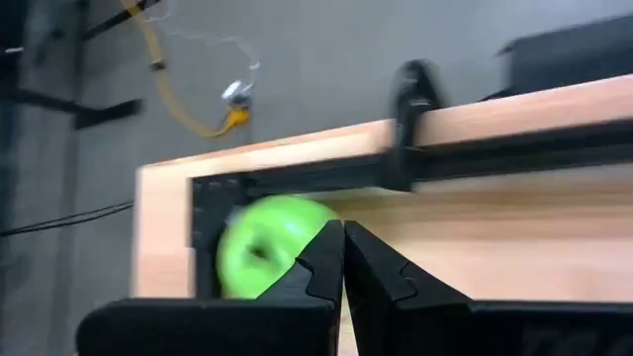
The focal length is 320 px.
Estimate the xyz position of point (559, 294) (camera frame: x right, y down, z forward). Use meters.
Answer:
(0.126, 0.059, 0.166)

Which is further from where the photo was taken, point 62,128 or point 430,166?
point 62,128

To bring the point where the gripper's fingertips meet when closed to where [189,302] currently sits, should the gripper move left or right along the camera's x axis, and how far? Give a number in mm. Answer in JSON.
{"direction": "left", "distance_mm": 24}

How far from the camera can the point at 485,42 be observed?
0.82m

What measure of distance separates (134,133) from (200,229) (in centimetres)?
157.9

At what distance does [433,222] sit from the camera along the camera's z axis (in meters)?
0.20

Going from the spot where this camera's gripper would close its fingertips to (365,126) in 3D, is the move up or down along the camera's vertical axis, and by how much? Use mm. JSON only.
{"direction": "up", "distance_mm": 58}

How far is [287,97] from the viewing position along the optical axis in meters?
1.14

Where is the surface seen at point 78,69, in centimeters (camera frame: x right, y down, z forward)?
(-138.5, -64.0, 182.7)

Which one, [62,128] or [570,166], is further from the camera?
[62,128]

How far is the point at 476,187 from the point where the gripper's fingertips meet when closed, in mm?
116

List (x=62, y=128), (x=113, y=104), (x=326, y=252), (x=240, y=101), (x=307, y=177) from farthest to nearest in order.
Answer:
(x=62, y=128)
(x=113, y=104)
(x=240, y=101)
(x=307, y=177)
(x=326, y=252)

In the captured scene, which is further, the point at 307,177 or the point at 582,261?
the point at 307,177

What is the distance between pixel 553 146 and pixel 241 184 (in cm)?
20.1

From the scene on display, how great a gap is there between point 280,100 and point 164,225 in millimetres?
895

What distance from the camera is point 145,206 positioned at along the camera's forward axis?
341 mm

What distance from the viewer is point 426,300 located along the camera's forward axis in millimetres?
57

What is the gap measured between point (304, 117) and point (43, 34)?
7.646 feet

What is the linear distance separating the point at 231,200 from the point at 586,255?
0.22 metres

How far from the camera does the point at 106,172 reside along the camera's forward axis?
5.470 feet

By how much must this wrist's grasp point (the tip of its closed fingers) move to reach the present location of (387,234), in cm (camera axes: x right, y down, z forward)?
(3.6, 1.7, 10.4)

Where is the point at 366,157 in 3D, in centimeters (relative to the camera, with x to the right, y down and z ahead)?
(3.2, -1.5, 21.7)

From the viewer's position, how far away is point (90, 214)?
1695 millimetres

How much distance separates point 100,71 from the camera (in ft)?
5.95

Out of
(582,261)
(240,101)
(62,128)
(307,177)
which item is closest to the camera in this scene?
(582,261)

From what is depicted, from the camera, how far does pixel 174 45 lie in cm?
150.5

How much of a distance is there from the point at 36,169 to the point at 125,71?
104.9 cm
